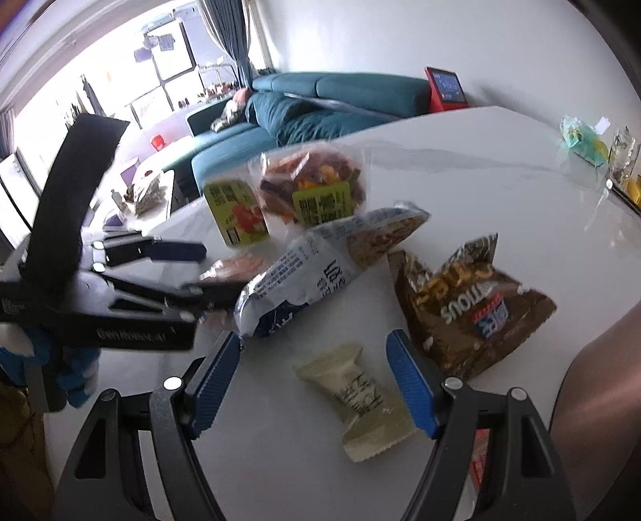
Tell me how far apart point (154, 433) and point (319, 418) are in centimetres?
9.4

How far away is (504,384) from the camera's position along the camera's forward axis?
10.2 cm

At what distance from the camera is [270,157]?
0.178 m

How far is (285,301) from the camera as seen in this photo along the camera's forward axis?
0.140m

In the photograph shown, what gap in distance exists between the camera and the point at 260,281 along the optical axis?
138mm

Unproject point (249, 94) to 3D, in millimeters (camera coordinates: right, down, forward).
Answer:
(-621, -1667, 1880)

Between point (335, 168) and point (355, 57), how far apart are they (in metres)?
1.442

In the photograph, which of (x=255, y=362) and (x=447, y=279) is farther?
(x=255, y=362)

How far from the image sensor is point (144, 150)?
2803 millimetres

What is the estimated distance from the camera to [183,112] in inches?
107.31

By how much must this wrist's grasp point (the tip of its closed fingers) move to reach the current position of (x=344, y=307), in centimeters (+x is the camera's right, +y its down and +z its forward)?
(1.8, -1.1, 2.9)

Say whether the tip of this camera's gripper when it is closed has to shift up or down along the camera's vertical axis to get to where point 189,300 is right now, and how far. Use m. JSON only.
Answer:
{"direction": "up", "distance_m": 0.019}

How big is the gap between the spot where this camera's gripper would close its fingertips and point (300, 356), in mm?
23

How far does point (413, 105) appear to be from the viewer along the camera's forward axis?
0.647 metres

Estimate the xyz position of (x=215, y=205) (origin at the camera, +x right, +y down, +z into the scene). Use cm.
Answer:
(-7.7, -4.9, 17.9)

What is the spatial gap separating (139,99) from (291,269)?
428.0 centimetres

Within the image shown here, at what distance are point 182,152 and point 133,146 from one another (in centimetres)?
206.9

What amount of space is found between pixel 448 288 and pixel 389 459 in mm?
94

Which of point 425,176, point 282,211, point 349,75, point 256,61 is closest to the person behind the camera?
point 282,211

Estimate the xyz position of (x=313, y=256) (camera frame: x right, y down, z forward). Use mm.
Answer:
(0, -7, 148)

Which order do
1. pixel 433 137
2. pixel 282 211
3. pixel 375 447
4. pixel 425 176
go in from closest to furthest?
pixel 375 447
pixel 282 211
pixel 425 176
pixel 433 137

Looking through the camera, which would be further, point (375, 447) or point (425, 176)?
point (425, 176)

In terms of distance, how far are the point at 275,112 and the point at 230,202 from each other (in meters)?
1.377

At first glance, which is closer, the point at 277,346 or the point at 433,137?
the point at 277,346

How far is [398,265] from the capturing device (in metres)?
0.141

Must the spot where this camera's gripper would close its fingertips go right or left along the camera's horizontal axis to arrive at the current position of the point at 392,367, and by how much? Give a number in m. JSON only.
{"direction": "right", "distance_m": 0.035}

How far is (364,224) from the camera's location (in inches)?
5.90
